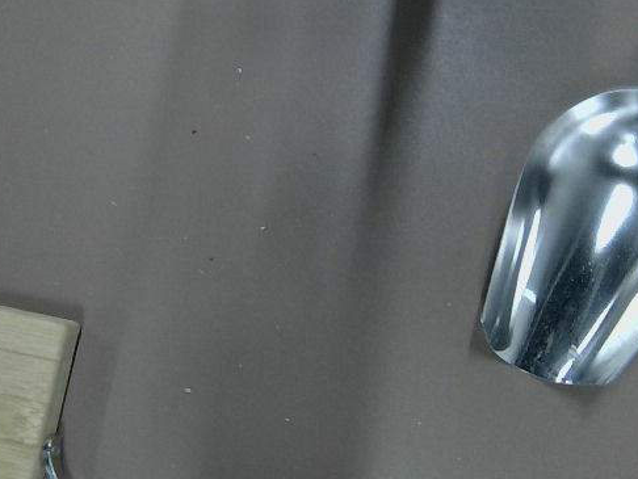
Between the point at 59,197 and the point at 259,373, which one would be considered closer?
the point at 259,373

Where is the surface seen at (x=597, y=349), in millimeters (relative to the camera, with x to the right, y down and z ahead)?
(134, 53, 287)

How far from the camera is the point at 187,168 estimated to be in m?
0.343

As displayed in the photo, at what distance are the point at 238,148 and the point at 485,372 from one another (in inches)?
7.10

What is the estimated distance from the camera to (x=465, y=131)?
0.329 meters

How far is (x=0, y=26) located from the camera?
0.364 m

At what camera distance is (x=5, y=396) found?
32.0cm

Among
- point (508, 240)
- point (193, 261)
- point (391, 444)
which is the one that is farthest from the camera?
point (193, 261)

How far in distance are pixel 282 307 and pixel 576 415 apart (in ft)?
0.534

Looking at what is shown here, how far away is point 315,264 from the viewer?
330 mm

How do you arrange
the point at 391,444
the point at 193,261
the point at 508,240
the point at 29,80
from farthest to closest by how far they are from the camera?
the point at 29,80
the point at 193,261
the point at 391,444
the point at 508,240

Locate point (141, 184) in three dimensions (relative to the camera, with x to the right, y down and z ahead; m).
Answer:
(-0.100, -0.031, 0.345)

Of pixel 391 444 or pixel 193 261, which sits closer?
pixel 391 444

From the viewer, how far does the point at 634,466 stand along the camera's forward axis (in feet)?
0.989

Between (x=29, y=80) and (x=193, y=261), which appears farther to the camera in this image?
(x=29, y=80)

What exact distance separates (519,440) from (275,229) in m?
0.170

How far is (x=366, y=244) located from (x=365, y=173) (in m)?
0.039

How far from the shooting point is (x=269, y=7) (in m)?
0.349

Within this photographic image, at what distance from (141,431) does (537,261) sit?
22.5 centimetres

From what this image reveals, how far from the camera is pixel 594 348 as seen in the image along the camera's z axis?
0.945ft

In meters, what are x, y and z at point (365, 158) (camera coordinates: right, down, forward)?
(0.026, -0.045, 0.333)

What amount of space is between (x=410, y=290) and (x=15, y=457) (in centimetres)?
22.2

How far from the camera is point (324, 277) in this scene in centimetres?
32.8
